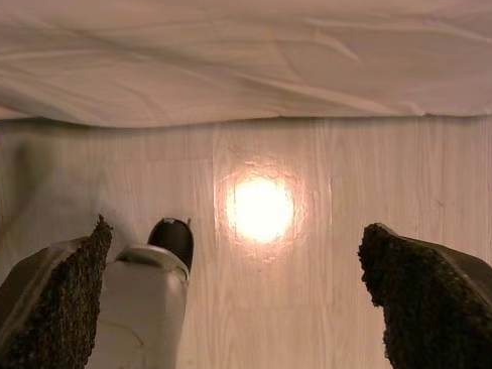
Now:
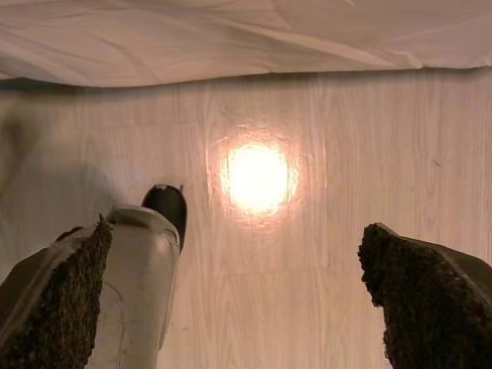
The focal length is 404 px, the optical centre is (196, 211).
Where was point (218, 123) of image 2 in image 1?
[226, 160]
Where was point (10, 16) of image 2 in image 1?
[39, 66]
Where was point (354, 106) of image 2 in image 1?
[359, 146]
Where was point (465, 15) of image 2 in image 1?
[465, 72]
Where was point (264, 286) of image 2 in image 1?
[269, 322]
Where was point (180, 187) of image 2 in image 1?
[188, 220]
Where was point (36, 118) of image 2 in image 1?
[50, 151]
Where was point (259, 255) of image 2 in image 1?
[264, 291]
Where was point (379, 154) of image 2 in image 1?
[384, 194]
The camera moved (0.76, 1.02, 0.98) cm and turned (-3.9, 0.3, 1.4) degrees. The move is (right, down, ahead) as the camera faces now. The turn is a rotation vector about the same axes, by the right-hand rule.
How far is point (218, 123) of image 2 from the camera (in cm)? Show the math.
Same point in image 1: (226, 160)
Lens distortion: small
Corrected for the turn = (226, 160) rotated by (3.9, -0.3, -1.4) degrees = (223, 131)
Disparity in y = 131 - 123 = 8 px, too small to triangulate
Estimated depth ≈ 61.9 cm
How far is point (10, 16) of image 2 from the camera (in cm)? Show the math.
Same point in image 1: (39, 66)
Lens distortion: small
Corrected for the turn = (39, 66) rotated by (3.9, -0.3, -1.4) degrees = (28, 38)
Disparity in y = 38 - 16 = 22 px
Pixels from centre = 38 - 211 = -173 px
Depth = (focal length × move down - pixels from centre × move ahead) / disparity = (404 × 1.02 - (-173) × 0.98) / 22 = (412.08 - (-169.54)) / 22 = 581.62 / 22 = 26.4 cm
